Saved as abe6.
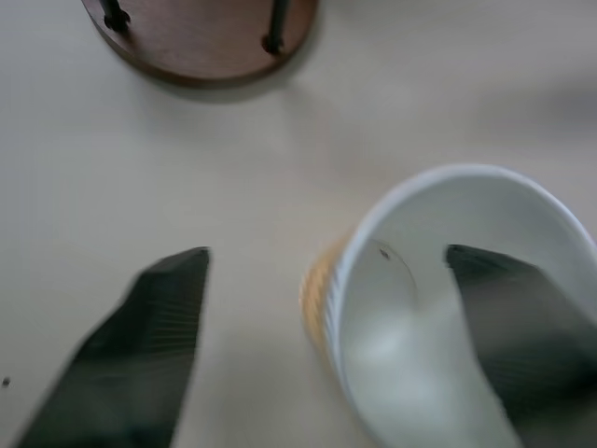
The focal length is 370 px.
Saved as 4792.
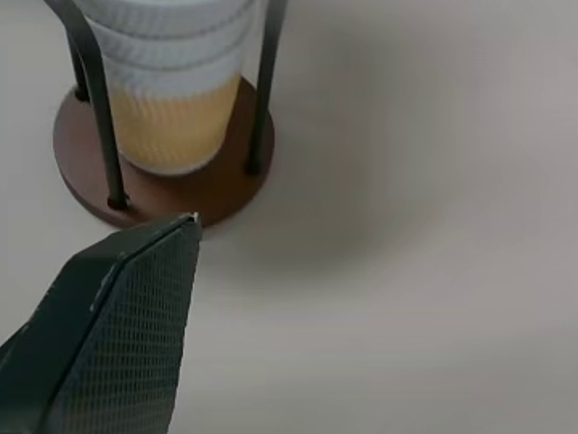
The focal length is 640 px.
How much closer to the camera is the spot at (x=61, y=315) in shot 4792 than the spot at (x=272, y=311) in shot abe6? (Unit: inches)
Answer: 3.0 inches
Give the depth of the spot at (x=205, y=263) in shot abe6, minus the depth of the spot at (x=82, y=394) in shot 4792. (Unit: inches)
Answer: 1.1 inches
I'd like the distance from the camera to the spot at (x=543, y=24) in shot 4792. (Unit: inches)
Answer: 16.4 inches
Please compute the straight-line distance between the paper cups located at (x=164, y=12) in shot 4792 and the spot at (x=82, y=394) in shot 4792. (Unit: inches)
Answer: 6.1 inches
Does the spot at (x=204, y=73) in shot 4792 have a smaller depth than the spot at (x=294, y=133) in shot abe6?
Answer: nope
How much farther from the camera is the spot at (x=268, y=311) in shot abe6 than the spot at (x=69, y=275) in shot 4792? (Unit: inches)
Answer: 2.7 inches
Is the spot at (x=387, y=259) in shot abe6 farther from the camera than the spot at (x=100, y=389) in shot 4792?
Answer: yep
